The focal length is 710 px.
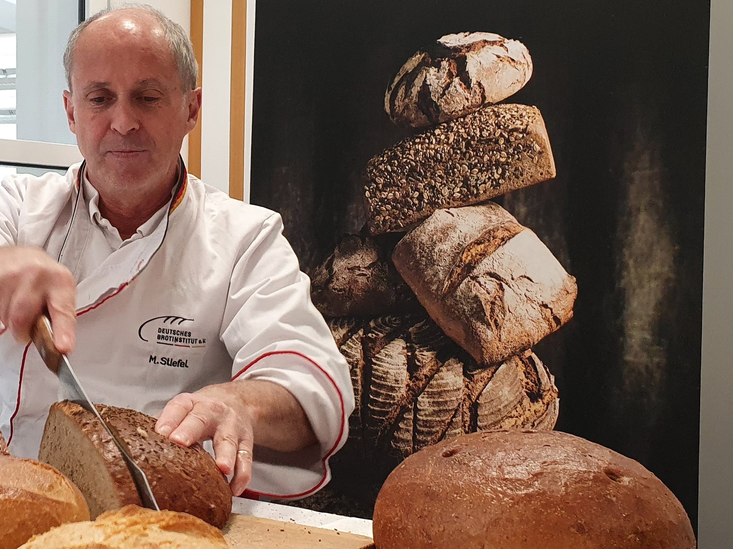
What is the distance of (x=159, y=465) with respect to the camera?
0.83 meters

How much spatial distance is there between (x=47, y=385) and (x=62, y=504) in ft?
2.51

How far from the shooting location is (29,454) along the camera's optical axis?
4.37 feet

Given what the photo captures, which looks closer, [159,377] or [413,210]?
[159,377]

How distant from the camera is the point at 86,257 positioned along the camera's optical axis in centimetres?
143

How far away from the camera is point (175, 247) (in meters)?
1.44

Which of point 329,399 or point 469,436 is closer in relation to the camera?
point 469,436

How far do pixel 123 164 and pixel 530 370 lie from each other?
110 centimetres

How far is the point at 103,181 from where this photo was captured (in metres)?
1.42

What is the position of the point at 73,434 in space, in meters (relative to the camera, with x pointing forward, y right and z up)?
(0.84, -0.35, -0.19)

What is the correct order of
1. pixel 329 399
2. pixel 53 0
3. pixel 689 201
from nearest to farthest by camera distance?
pixel 329 399
pixel 689 201
pixel 53 0

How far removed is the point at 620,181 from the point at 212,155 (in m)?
1.26

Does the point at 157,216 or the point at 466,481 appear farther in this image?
the point at 157,216

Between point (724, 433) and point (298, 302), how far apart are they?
1.06 m

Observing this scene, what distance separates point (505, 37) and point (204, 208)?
2.98 ft

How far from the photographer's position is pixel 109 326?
1.39 meters

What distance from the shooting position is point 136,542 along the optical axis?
1.82 feet

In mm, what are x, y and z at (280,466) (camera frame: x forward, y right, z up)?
(1265, -154, -343)

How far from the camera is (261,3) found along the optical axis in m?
2.13

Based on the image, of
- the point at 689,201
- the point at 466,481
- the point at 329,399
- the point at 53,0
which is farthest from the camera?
the point at 53,0

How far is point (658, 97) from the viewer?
1689mm

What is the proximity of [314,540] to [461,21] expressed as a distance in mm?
1448

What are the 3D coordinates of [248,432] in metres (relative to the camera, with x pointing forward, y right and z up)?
(0.97, -0.16, -0.22)
